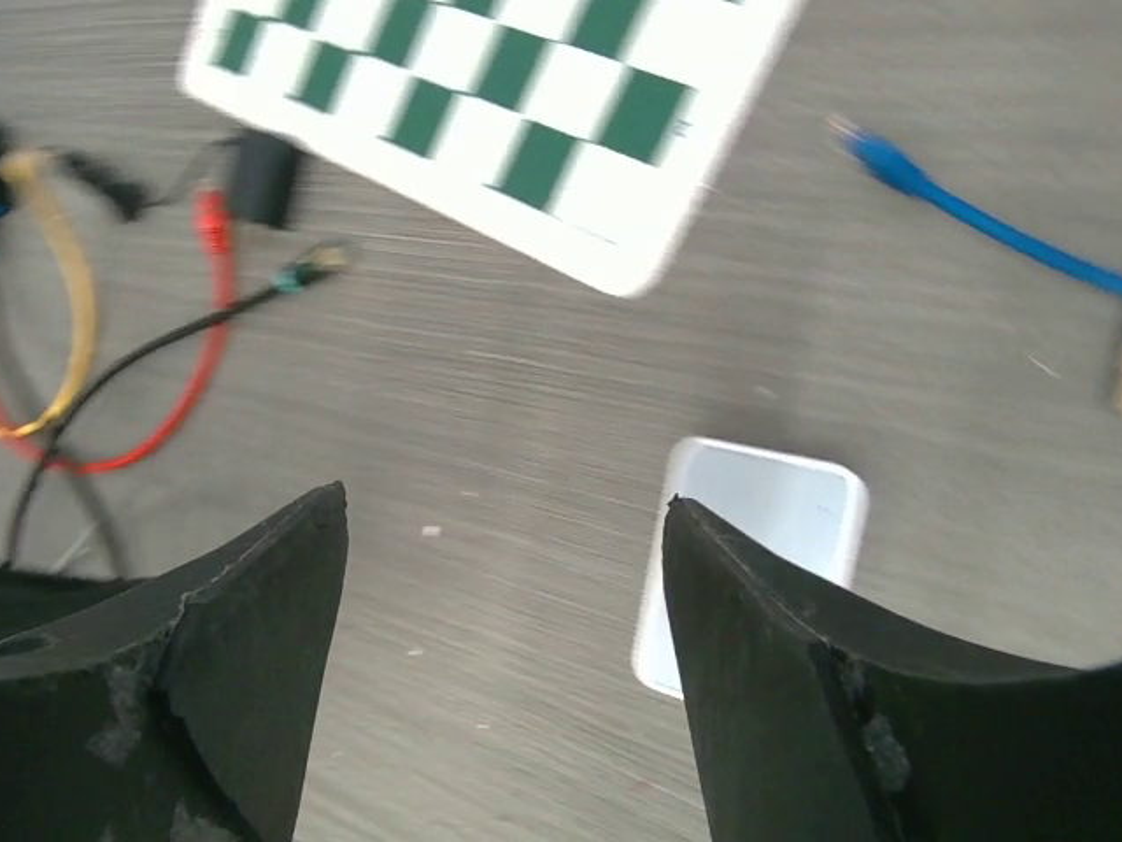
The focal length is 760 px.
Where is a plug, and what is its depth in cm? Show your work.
Location: (267, 162)
Edges: (253, 221), (272, 135)
Apparent span = √((272 − 253)² + (221 − 135)²) = 88 px
Actual span ≈ 4.6 cm
Distance = focal length × actual span ÷ apparent span = 760 × 4.6 ÷ 88 = 39.7 cm
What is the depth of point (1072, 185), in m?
0.27
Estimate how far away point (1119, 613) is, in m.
0.26
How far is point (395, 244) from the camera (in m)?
0.40
